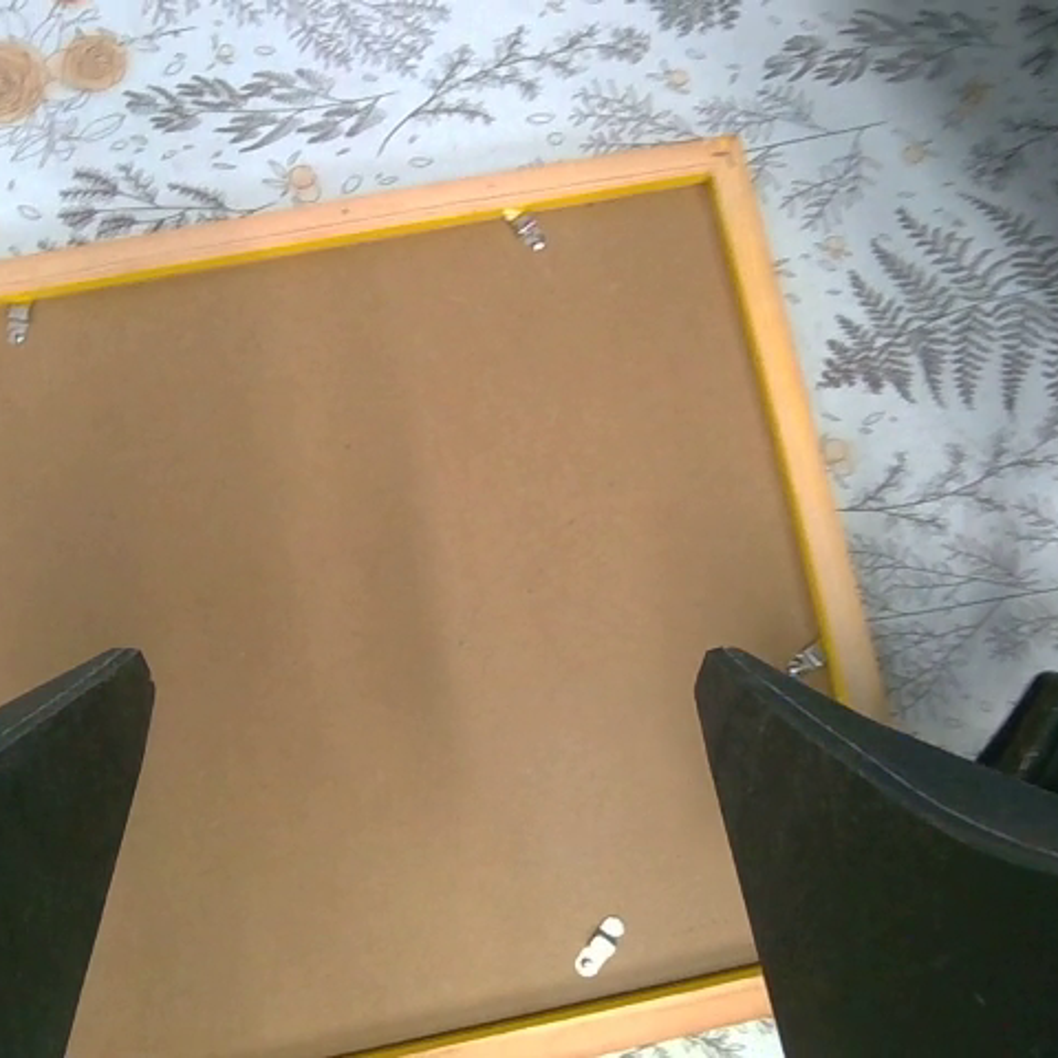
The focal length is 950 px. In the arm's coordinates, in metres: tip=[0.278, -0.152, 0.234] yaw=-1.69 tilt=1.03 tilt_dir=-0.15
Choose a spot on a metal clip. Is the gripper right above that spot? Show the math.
Metal clip: at (525, 225)
Where the gripper would land: (409, 679)
Error right in the picture ≈ 0.046 m
Error up in the picture ≈ 0.187 m
Picture right, in the arm's axes = (cos(yaw), sin(yaw)) = (cos(-1.69), sin(-1.69)) = (-0.119, -0.993)
Picture up, in the arm's axes = (-sin(yaw), cos(yaw)) = (0.993, -0.119)
Move = error right * picture right + error up * picture up = 0.046 * (-0.119, -0.993) + 0.187 * (0.993, -0.119) = (0.180, -0.068) m
Target = tip + move = (0.278, -0.152) + (0.180, -0.068) = (0.458, -0.220) m
Length of the move = sqrt(0.180^2 + (-0.068)^2) = 0.192 m
Lined up (within 0.02 m)? 0.192 >= 0.02, so no
